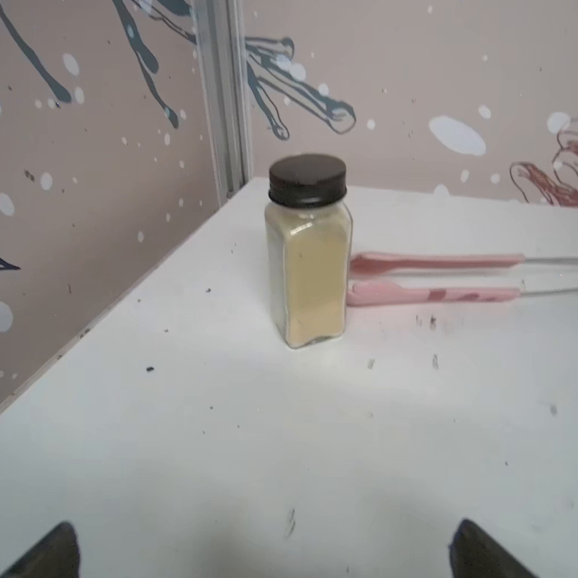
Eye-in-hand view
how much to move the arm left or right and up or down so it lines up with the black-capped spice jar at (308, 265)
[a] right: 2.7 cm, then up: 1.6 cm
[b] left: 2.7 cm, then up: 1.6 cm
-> a
